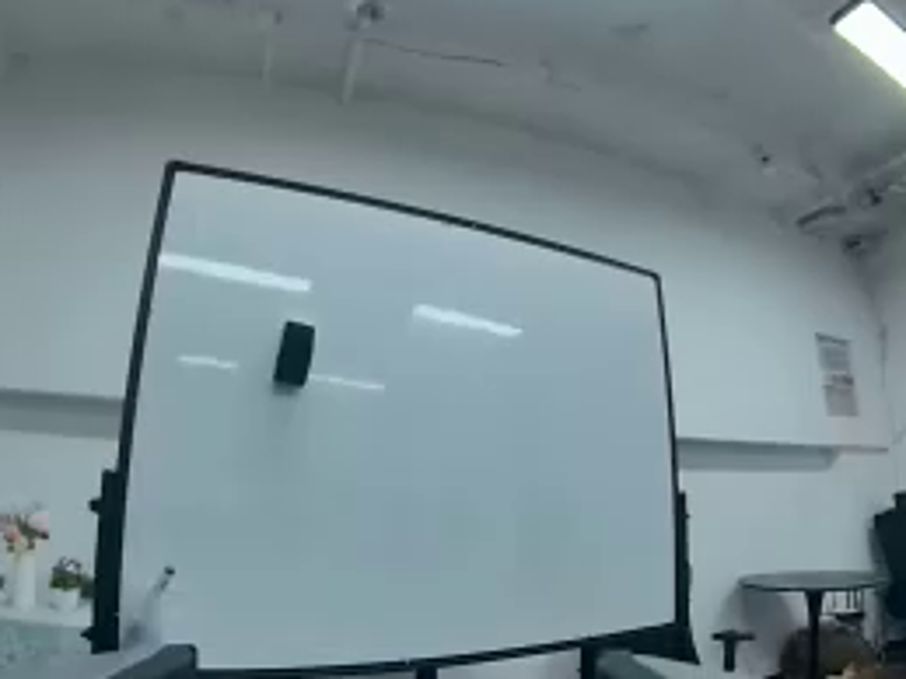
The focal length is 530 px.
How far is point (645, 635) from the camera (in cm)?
109.8
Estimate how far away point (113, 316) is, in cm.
199.5
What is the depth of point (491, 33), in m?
2.27
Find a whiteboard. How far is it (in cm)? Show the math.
Position in the image: (400, 453)
Edge pixels: (378, 668), (433, 216)
Apparent span = √((433 − 378)² + (668 − 216)²) = 455 px
True span ≈ 89.7 cm
Distance = focal length × true span ÷ apparent span = 530 × 89.7 ÷ 455 = 104.5 cm
